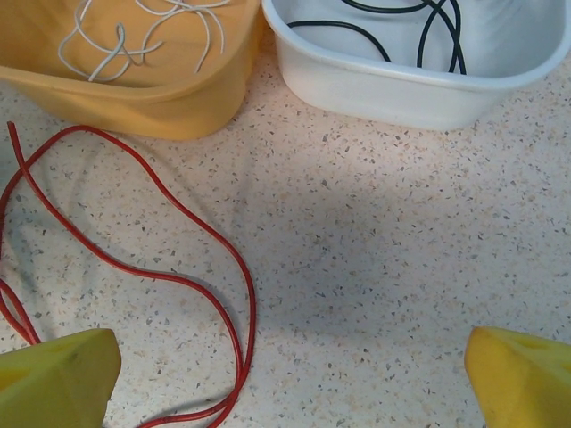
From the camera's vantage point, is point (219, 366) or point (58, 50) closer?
point (219, 366)

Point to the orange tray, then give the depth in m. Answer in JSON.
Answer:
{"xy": [134, 108], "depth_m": 0.171}

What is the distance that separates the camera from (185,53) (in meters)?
0.240

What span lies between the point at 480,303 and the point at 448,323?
2.3cm

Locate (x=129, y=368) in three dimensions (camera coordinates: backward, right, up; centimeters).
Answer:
(-18.6, -8.4, -8.1)

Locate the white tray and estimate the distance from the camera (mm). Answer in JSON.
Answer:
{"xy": [401, 89], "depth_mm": 181}

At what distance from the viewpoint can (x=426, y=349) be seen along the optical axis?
19.0cm

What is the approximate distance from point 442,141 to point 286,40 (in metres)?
0.122

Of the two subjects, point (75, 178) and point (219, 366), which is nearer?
point (219, 366)

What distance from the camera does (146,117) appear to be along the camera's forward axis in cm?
18.2

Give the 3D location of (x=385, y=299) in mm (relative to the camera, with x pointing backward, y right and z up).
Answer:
(-198, 56, -46)

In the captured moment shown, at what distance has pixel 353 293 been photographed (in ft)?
0.652

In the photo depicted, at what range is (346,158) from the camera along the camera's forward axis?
0.224m

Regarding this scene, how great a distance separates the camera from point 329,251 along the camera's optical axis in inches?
8.10

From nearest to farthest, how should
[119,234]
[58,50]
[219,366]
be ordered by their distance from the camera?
[219,366]
[119,234]
[58,50]

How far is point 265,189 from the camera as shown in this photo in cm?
21.7

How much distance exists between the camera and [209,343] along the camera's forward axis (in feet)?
0.623

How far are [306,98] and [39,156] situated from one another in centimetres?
17.5

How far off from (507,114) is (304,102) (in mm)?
137
